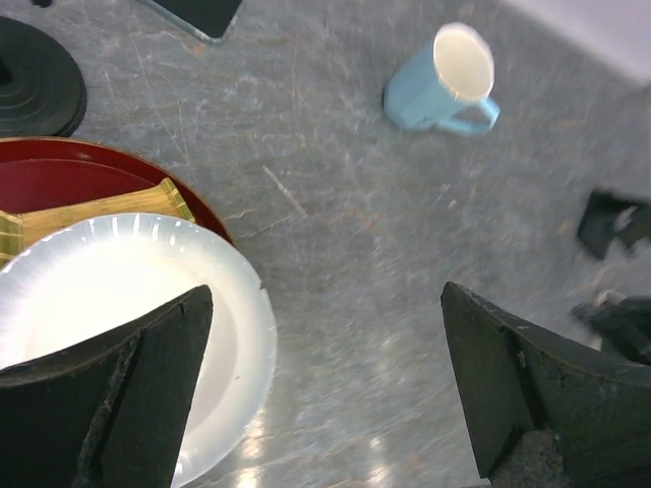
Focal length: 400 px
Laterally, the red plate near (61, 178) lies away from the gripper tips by 22.4 cm left.
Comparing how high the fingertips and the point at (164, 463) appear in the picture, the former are higher.
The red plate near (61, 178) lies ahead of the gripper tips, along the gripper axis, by 17.4 cm.
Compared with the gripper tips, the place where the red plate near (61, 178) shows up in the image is higher.
